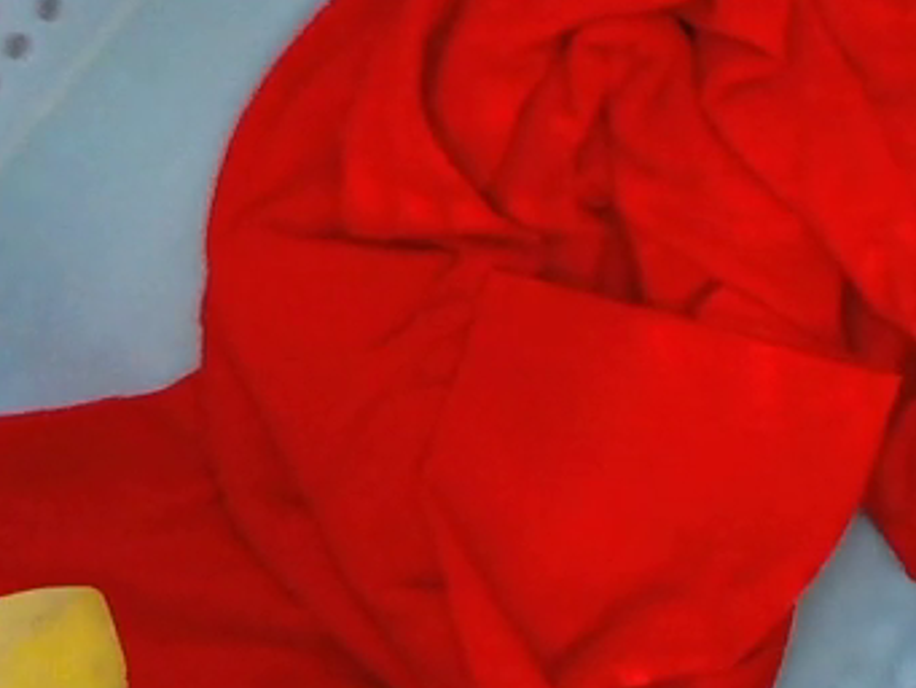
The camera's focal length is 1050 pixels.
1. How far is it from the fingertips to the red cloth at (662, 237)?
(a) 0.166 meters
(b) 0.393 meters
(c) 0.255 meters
(a) 0.166 meters
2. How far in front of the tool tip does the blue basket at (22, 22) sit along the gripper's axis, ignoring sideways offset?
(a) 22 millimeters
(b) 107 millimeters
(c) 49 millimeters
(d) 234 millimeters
(d) 234 millimeters
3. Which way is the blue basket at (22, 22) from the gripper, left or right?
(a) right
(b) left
(b) left
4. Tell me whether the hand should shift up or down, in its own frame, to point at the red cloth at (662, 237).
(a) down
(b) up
(a) down
